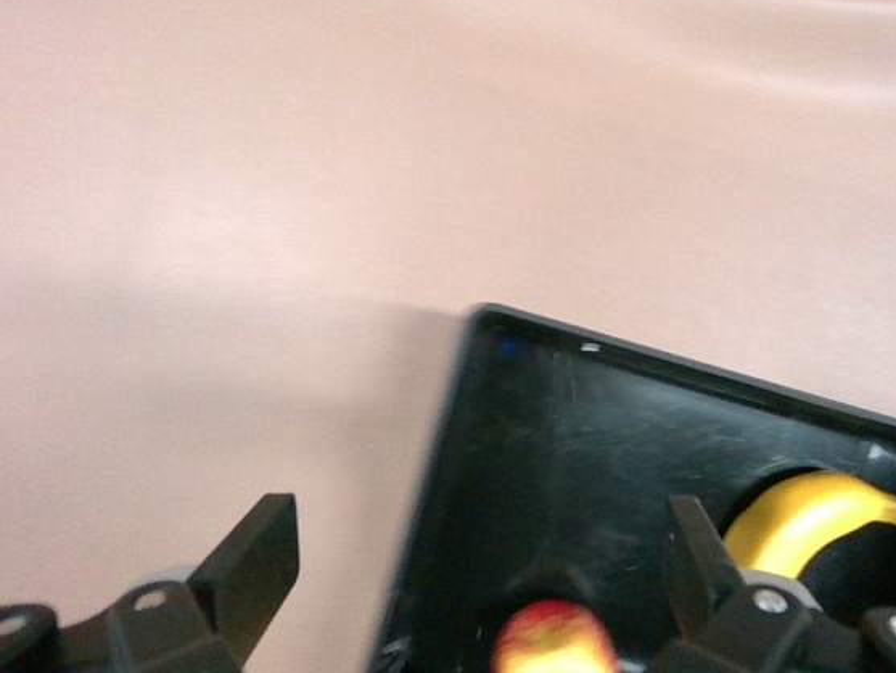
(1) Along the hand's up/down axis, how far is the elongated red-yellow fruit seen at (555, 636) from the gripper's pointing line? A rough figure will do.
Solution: 141 millimeters down
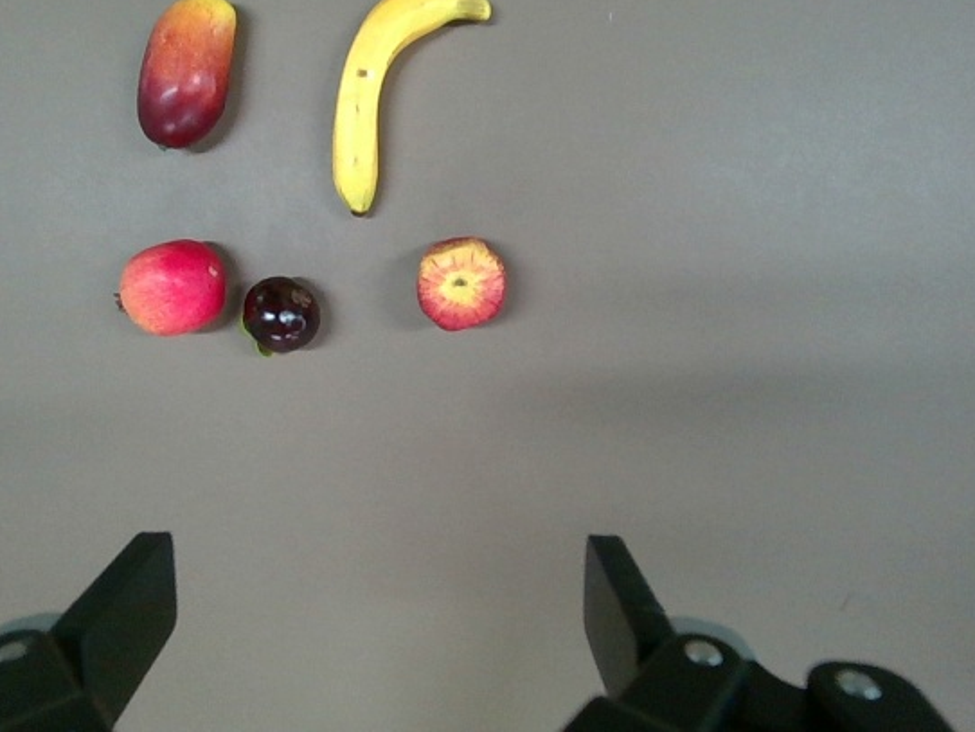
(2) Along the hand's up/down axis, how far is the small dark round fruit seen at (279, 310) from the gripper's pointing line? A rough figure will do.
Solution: 28 millimeters up
